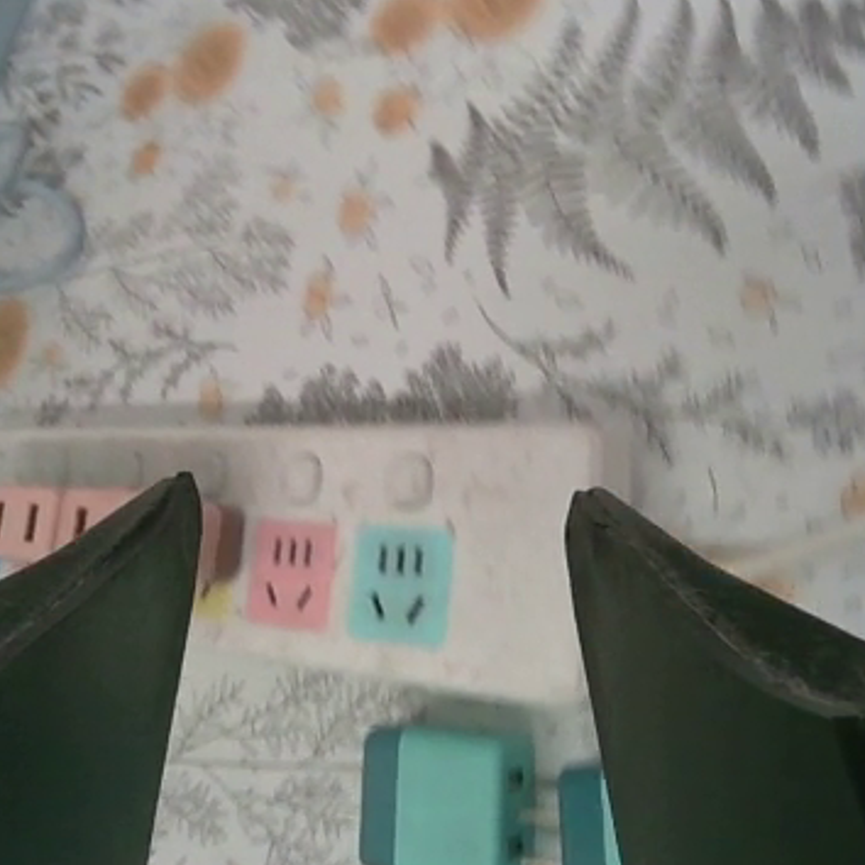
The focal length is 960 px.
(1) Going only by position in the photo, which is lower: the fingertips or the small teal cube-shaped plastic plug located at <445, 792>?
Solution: the small teal cube-shaped plastic plug located at <445, 792>
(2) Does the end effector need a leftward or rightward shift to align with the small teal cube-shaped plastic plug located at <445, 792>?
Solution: right
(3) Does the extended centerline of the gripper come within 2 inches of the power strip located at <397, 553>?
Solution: no
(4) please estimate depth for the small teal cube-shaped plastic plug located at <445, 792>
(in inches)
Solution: 10.6 inches
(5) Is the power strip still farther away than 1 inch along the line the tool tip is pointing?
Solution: yes
